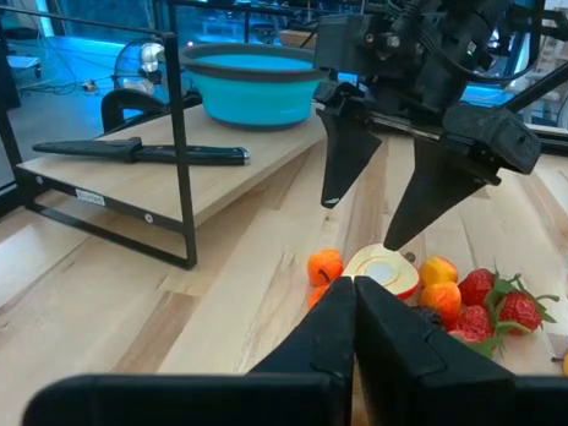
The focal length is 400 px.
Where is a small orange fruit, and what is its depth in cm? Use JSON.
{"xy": [440, 298], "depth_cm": 29.6}
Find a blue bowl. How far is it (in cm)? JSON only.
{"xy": [255, 80], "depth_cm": 44.6}
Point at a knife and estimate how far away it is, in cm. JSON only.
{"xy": [125, 151], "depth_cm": 39.4}
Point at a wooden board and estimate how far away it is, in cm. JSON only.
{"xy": [141, 184], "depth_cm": 36.3}
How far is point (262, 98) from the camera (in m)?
0.465
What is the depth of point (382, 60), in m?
0.232
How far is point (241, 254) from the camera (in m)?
0.363
